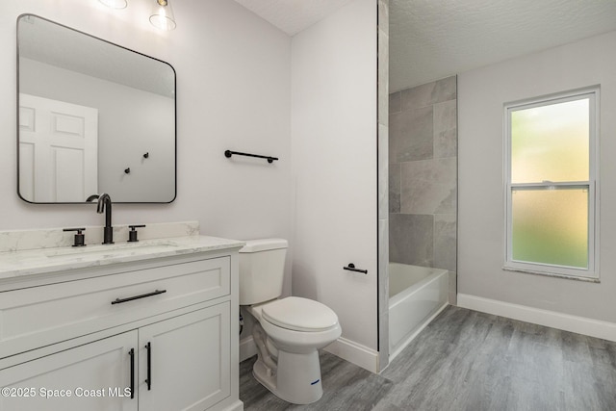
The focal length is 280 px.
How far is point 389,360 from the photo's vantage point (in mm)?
1980

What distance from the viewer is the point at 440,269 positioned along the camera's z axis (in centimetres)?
312

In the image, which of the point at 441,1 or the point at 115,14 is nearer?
the point at 115,14

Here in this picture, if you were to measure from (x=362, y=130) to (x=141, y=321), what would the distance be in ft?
5.35

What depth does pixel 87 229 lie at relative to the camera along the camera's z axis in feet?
4.50

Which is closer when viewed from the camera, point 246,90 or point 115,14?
point 115,14

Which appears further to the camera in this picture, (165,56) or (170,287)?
(165,56)

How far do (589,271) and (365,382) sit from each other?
2244 millimetres

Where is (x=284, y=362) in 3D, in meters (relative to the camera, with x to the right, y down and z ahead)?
(-0.14, 0.90, 1.63)

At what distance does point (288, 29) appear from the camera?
2287 millimetres

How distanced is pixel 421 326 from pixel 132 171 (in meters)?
2.53

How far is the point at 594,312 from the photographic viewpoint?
2.38 m

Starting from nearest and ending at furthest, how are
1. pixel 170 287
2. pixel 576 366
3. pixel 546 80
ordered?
1. pixel 170 287
2. pixel 576 366
3. pixel 546 80

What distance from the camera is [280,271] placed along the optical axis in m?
1.95

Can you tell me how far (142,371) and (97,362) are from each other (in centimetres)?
17

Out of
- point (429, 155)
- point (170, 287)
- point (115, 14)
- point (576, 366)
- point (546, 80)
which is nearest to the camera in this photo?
point (170, 287)

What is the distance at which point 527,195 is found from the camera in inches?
109

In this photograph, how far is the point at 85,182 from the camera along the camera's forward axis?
1390mm

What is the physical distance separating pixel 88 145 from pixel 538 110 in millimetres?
3589

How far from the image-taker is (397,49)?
2.60 meters

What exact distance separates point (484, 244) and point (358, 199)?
5.95 feet

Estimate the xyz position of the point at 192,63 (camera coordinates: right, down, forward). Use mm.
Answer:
(-727, -893, 1779)

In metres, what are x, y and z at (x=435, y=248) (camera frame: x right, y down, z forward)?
(1.44, 0.49, 3.21)
